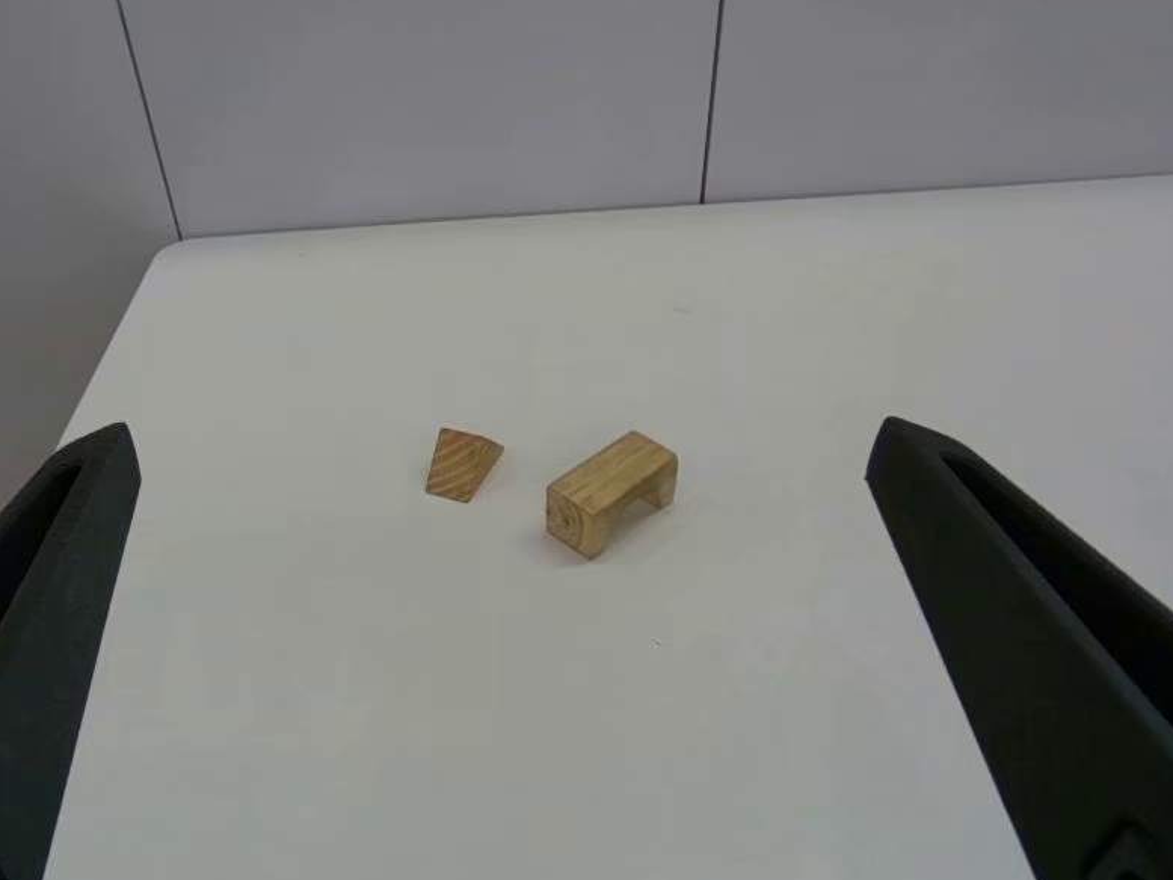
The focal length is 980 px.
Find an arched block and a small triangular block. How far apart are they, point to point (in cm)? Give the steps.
Arched block: at (612, 492), depth ≈ 44.4 cm
Small triangular block: at (461, 467), depth ≈ 49.3 cm
Gap in the image plane ≈ 6.9 cm
Depth gap = 49.3 - 44.4 = 4.9 cm
Total distance = √(gap in the image plane² + depth gap²) = √(6.9² + 4.9²) = 8.5 cm
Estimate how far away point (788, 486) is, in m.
0.483
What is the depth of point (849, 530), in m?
0.458
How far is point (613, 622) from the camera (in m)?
0.425
